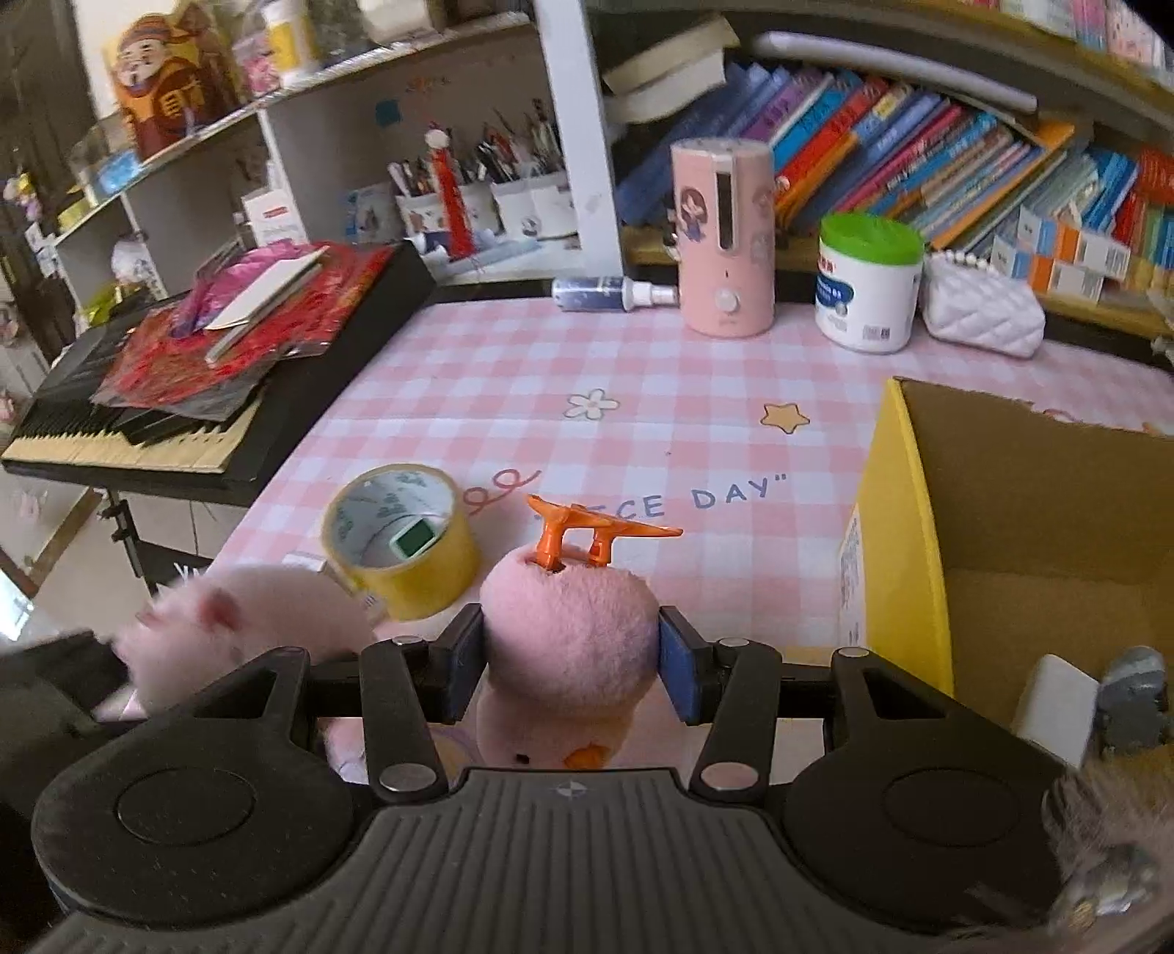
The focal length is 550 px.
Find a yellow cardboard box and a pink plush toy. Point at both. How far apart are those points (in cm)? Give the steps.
Yellow cardboard box: pixel (1009, 534), depth ≈ 21.7 cm
Pink plush toy: pixel (572, 643), depth ≈ 11.9 cm
Gap across the image ≈ 23.1 cm
Depth gap = 21.7 − 11.9 = 9.8 cm
Straight-line distance = √(gap across the image² + depth gap²) = √(23.1² + 9.8²) = 25.1 cm
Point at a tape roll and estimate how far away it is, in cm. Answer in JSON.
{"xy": [409, 555], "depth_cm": 27.1}
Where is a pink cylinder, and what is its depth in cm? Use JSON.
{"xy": [723, 180], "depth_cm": 34.6}
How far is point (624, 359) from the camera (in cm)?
44.1
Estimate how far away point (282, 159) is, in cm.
55.3
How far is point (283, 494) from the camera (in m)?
0.388
